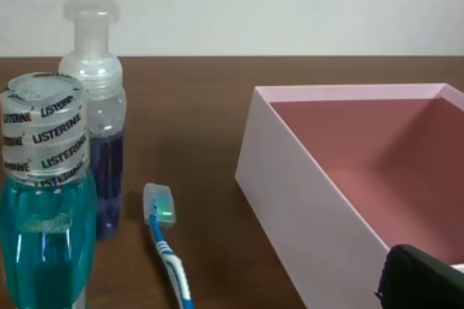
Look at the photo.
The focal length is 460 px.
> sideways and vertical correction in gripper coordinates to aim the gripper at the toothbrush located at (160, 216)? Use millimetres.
To center the toothbrush located at (160, 216) on the tool axis, the gripper moves 7 millimetres left and 153 millimetres down.
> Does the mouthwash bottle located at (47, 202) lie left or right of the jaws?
The mouthwash bottle located at (47, 202) is positioned to the gripper's left.
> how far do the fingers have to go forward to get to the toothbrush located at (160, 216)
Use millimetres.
In the gripper's forward direction, the gap from the tips to the toothbrush located at (160, 216) measures 207 millimetres.
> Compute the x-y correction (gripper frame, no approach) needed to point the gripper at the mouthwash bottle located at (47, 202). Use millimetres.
Aligning the claw with the mouthwash bottle located at (47, 202) in the gripper frame takes 44 millimetres left and 31 millimetres down.
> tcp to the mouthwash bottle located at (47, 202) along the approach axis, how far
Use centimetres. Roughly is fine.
Depth-wise, along the approach, the mouthwash bottle located at (47, 202) lies in front of the fingers by 6 centimetres.
